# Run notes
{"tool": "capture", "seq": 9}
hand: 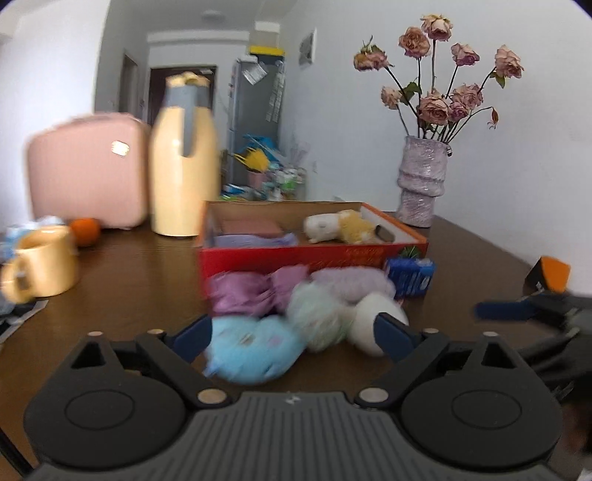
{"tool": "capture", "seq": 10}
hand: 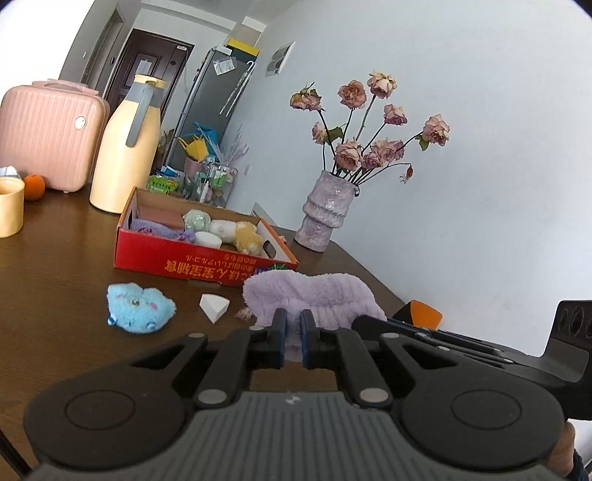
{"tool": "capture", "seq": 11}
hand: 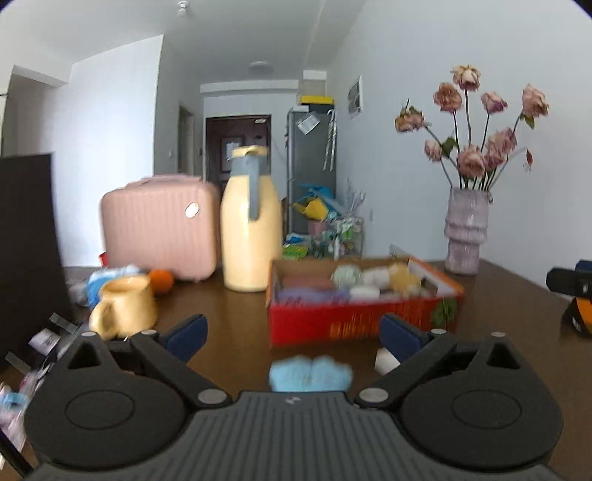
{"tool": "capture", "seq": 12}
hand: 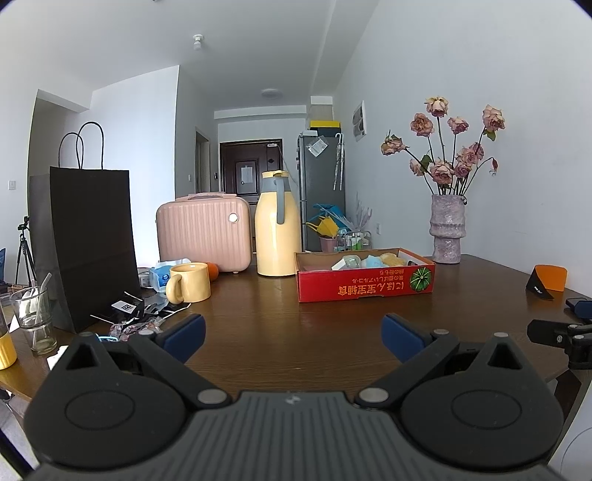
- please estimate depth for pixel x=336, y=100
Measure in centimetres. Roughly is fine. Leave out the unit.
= 342
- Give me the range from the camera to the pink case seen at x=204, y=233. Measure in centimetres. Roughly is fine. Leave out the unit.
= 81
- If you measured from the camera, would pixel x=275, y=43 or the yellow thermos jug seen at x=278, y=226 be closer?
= yellow thermos jug seen at x=278, y=226
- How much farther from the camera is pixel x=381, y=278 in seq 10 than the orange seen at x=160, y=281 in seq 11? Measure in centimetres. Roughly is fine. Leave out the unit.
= 33
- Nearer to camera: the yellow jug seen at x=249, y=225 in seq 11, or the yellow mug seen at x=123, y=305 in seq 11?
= yellow mug
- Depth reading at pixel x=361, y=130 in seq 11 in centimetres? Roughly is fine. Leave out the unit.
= 218
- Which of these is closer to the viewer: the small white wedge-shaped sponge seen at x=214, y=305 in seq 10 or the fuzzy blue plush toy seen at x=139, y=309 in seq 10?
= fuzzy blue plush toy
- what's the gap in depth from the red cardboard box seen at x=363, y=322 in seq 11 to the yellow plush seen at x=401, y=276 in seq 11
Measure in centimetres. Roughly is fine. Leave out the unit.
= 15
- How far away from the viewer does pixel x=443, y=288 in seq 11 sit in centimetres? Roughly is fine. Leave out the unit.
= 46
